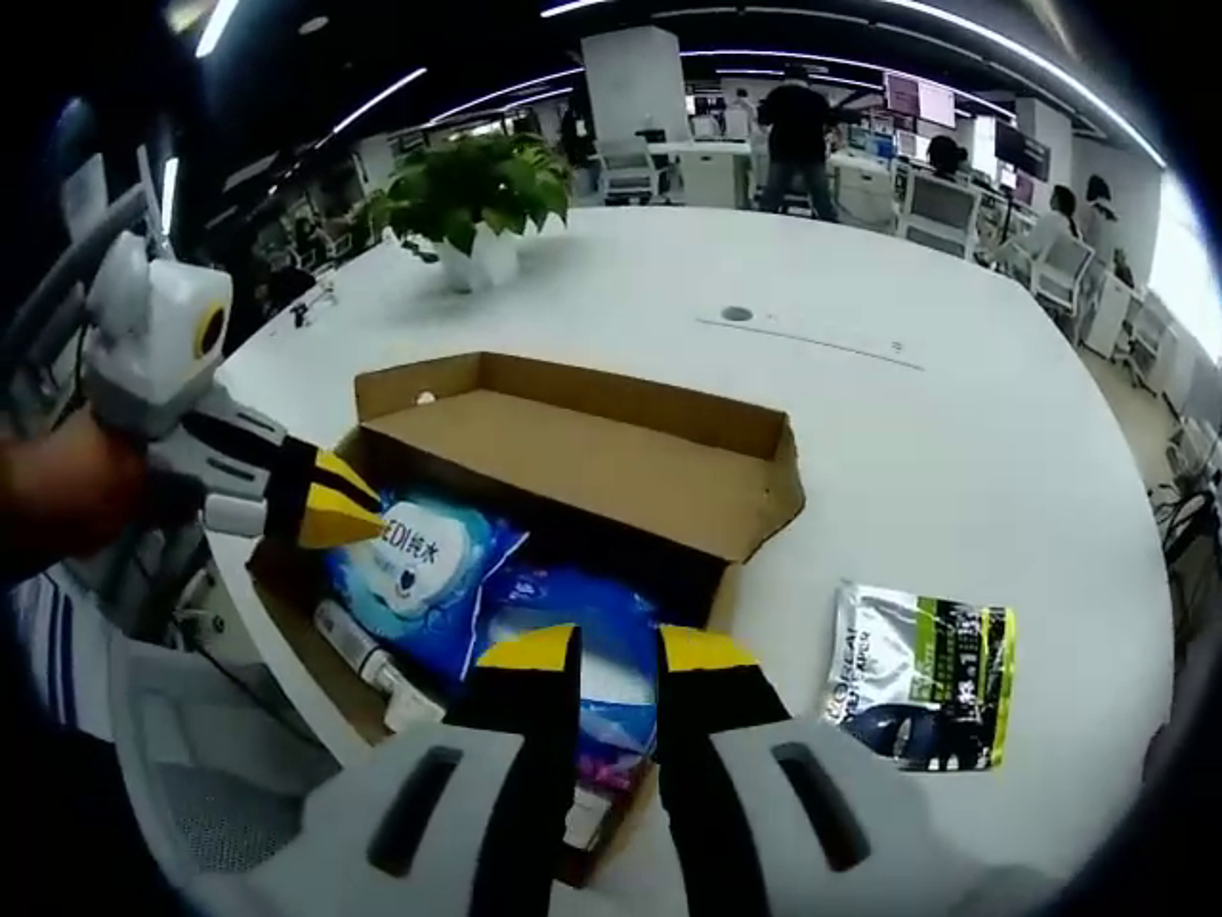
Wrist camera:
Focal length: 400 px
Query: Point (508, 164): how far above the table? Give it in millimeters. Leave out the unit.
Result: 215
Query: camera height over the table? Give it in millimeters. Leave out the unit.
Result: 247
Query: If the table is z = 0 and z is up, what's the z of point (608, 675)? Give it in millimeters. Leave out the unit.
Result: 54
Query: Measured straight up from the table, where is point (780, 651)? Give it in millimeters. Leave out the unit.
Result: 0
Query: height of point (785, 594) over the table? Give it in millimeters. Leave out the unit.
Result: 0
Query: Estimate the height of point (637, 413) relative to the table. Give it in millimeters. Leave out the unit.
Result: 24
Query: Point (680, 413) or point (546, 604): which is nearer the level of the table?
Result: point (680, 413)
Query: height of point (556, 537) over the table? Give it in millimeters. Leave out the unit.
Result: 59
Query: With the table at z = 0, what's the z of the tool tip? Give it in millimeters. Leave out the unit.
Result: 116
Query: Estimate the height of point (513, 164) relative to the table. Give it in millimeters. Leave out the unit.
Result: 213
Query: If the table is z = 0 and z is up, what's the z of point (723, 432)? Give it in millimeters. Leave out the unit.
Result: 25
